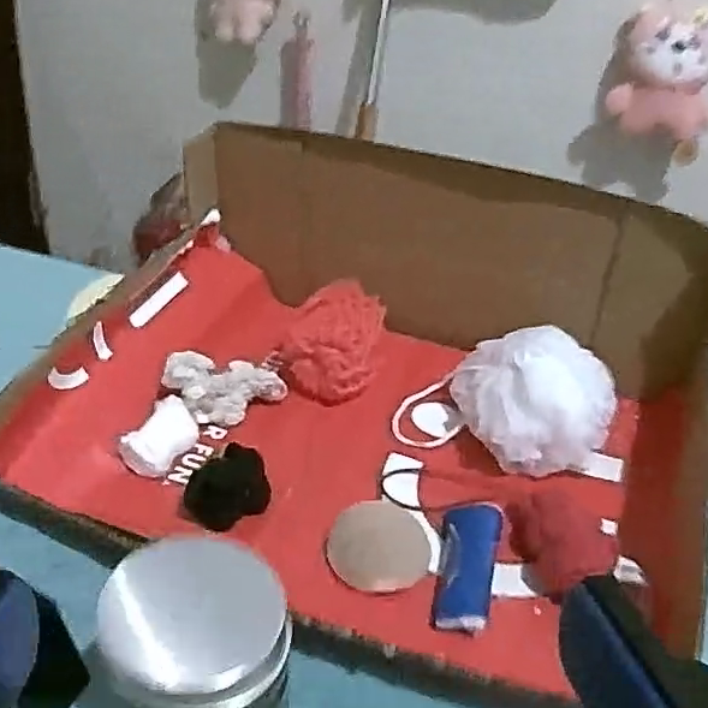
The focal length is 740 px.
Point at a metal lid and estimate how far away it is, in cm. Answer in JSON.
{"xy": [198, 673], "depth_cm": 18.7}
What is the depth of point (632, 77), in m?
1.017
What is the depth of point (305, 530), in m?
0.383
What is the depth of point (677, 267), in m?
0.404
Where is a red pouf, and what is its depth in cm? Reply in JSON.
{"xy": [333, 343], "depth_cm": 44.4}
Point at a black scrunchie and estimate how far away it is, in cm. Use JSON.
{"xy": [225, 489], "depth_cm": 36.6}
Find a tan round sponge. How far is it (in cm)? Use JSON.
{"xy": [381, 549], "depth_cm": 36.2}
